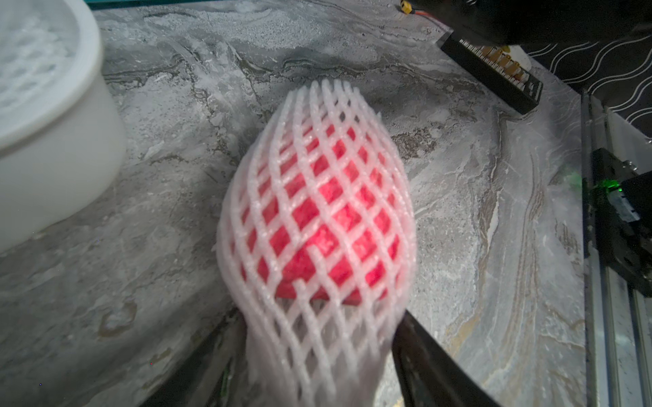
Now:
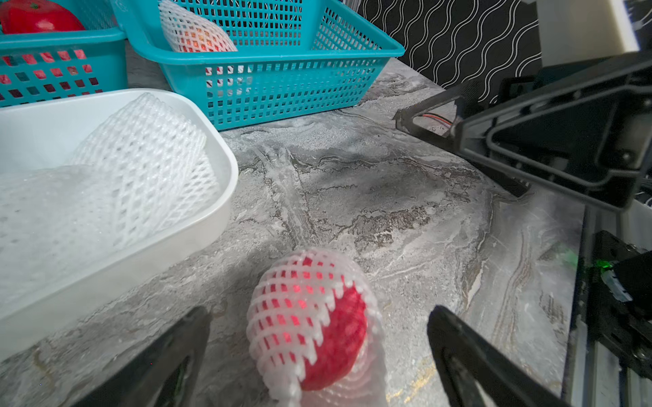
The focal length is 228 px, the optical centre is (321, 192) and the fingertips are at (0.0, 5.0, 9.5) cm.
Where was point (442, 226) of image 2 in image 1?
[451, 152]
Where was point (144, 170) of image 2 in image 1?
out of view
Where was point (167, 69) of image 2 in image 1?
out of view
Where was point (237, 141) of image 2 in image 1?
[137, 27]
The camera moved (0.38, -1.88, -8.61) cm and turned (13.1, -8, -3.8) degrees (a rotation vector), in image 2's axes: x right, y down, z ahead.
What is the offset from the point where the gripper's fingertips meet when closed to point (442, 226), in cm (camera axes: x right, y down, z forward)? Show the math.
Same point in image 1: (451, 152)
Lens distortion: small
Corrected for the turn = (451, 152) rotated by (-13.1, 8, 3.8) degrees = (496, 214)
Shift in x = 496 − 442 = 54 px
Pixels from centre = 496 − 321 = 175 px
Depth = (focal length × move right − pixels from centre × move ahead) ÷ shift = (228 × 0.38 − 175 × (-8.61)) ÷ 54 = (86.64 − (-1506.75)) ÷ 54 = 1593.39 ÷ 54 = 29.5 cm
Right of the camera ≈ 15.7 cm
Down from the camera ≈ 4.1 cm
From the fingertips = (right, down, depth) − fingertips = (15.7, 4.1, 29.5) − (0.0, 5.0, 9.5) = (15.7, -0.9, 20.0) cm
If I closed now, would that point be between the fingertips? no
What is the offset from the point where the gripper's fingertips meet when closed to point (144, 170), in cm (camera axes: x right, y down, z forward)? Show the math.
Same point in image 1: out of view, so can't triangulate
Depth ≈ 17.1 cm
Right of the camera ≈ -13.3 cm
Down from the camera ≈ -1.5 cm
From the fingertips = (right, down, depth) − fingertips = (-13.3, -1.5, 17.1) − (0.0, 5.0, 9.5) = (-13.3, -6.5, 7.6) cm
If I closed now, would that point be between the fingertips? no
